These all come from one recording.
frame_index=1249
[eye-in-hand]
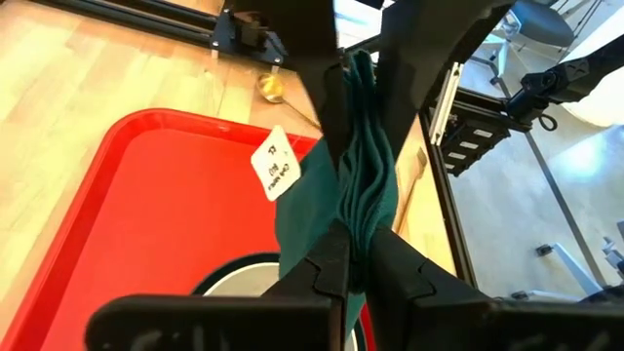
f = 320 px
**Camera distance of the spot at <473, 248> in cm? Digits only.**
150.7

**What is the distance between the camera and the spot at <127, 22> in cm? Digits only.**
52.0

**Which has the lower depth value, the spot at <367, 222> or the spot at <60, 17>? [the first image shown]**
spot at <367, 222>

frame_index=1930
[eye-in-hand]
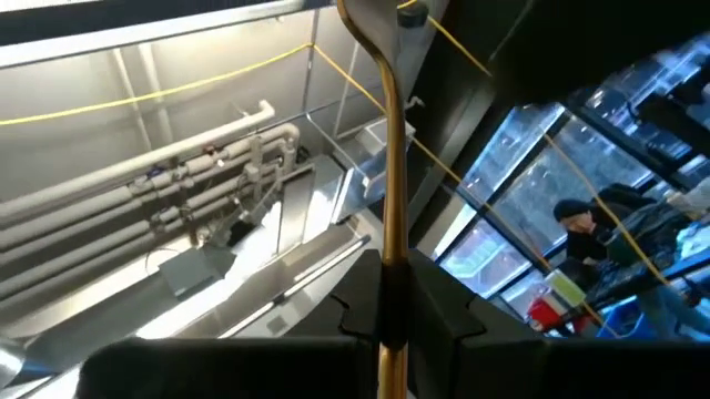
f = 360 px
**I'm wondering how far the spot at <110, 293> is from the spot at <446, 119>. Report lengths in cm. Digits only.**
344.9

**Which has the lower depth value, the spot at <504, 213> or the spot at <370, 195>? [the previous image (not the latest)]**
spot at <370, 195>

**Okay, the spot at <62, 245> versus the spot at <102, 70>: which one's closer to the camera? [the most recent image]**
spot at <102, 70>

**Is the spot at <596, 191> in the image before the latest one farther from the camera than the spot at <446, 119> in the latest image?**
nope

